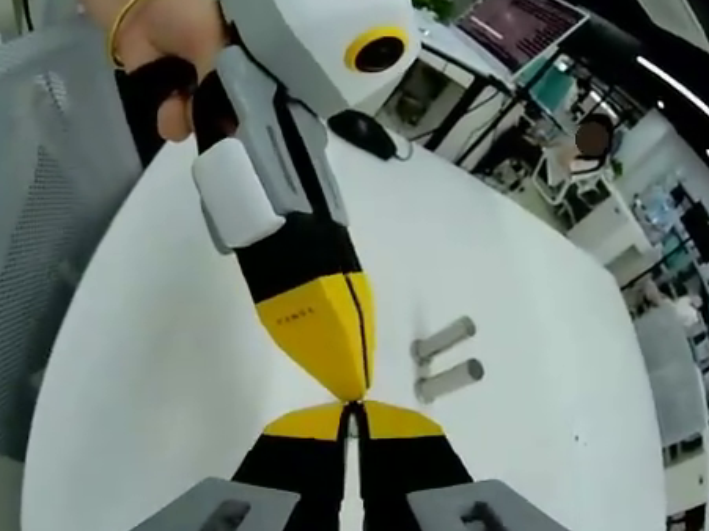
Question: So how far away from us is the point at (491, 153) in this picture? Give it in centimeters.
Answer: 213.2 cm.

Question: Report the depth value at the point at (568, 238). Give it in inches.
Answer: 120.1 in.

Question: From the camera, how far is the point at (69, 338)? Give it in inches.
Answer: 6.4 in.

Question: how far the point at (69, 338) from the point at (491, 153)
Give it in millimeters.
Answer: 2439 mm.

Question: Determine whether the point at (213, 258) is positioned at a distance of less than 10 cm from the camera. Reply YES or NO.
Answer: NO.

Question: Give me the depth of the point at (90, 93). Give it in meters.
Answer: 0.173 m.

